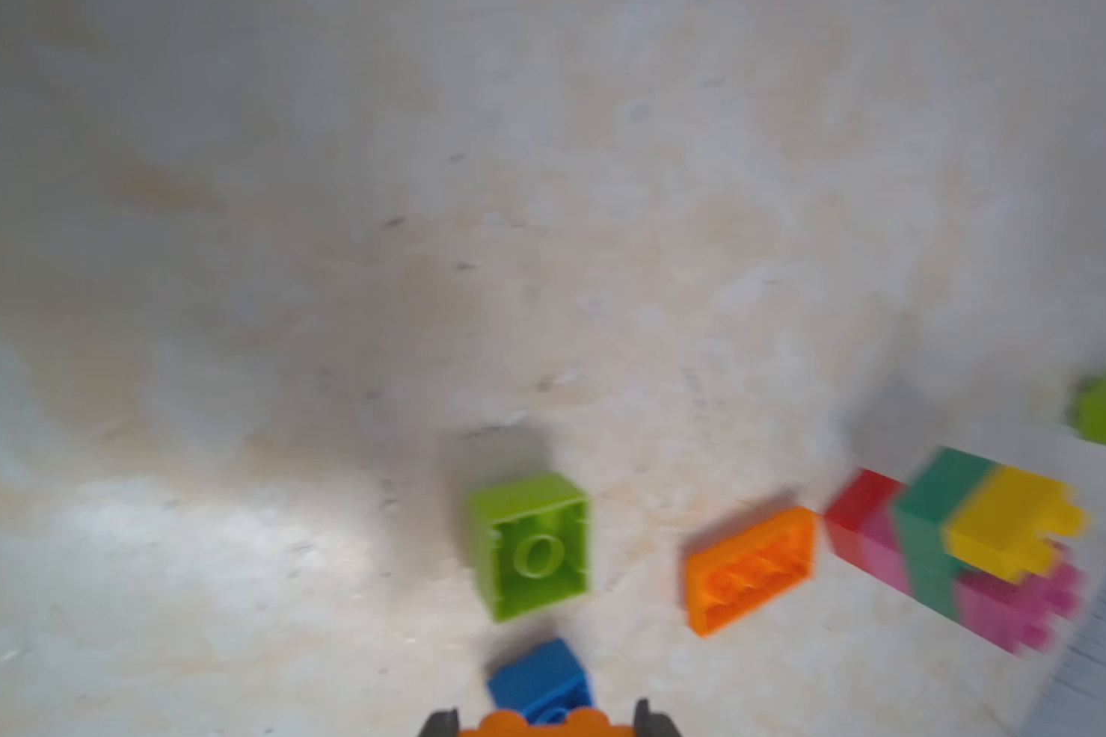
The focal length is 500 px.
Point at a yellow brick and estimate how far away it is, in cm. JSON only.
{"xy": [1018, 507], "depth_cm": 16.2}
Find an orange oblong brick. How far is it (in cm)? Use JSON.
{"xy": [758, 563], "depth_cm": 20.4}
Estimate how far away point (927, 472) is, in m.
0.191
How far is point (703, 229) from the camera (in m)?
0.157
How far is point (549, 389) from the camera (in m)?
0.150
